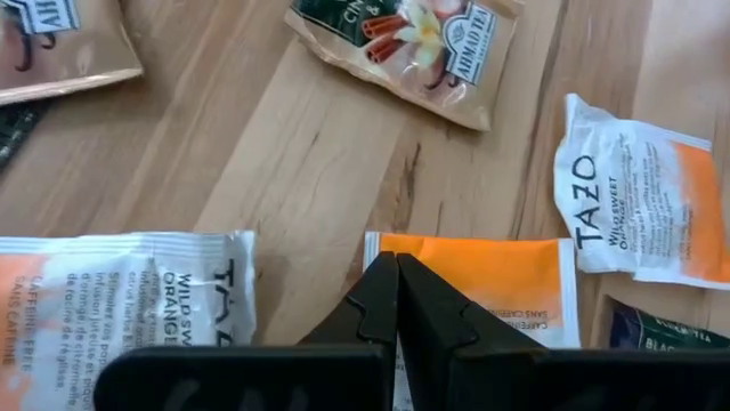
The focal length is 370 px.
Input: Let me know the depth of the orange tea bag at (x=485, y=284).
Output: 11.4 cm
Input: Need depth of the spot at pixel (x=59, y=363) from the camera.
Output: 8.4 cm
Input: How much greater is the camera distance to the spot at pixel (x=444, y=95) than to the spot at pixel (x=98, y=251)?
Output: 3.5 cm
